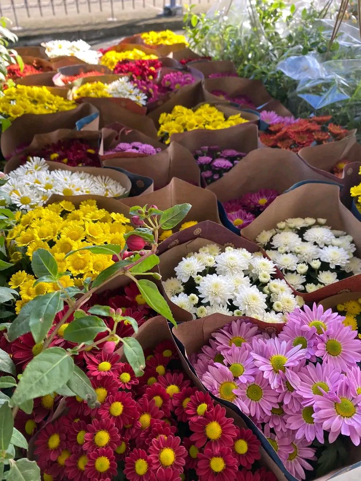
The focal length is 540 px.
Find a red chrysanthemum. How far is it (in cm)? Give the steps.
Location: (213, 428)
Edge pixels: (191, 430), (235, 426)
Span in pixels = sqrt((235 - 191)^2 + (430 - 426)^2) = 44 px
Physical span: about 4.3 cm
Depth = focal length * physical span / span in pixels = 540 * 4.3 / 44 = 52.8 cm
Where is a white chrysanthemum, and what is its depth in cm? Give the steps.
Location: (232, 262)
Edge pixels: (216, 268), (251, 255)
Span in pixels = sqrt((251 - 216)^2 + (268 - 255)^2) = 37 px
Physical span: about 4.8 cm
Depth = focal length * physical span / span in pixels = 540 * 4.8 / 37 = 70.1 cm
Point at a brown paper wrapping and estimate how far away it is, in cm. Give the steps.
Location: (261, 173)
Edge pixels: (207, 186), (325, 177)
Span in pixels = sqrt((325 - 207)^2 + (186 - 177)^2) = 118 px
Physical span: about 20.3 cm
Depth = focal length * physical span / span in pixels = 540 * 20.3 / 118 = 92.9 cm
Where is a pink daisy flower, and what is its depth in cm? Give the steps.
Location: (279, 362)
Edge pixels: (274, 388), (283, 340)
Span in pixels = sqrt((283 - 274)^2 + (388 - 340)^2) = 49 px
Physical span: about 5.2 cm
Depth = focal length * physical span / span in pixels = 540 * 5.2 / 49 = 57.3 cm
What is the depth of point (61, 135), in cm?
97.4
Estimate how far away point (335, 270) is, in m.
0.75
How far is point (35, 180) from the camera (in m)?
0.80
